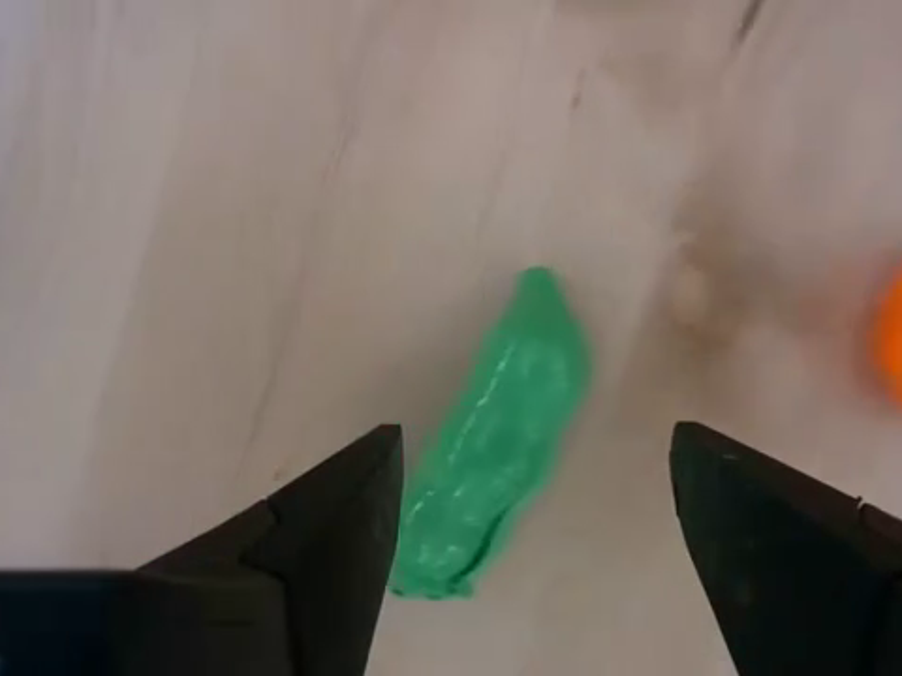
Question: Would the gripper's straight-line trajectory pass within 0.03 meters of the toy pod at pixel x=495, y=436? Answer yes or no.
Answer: Yes.

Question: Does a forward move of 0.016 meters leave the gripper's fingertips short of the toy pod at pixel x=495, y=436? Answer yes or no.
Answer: Yes.

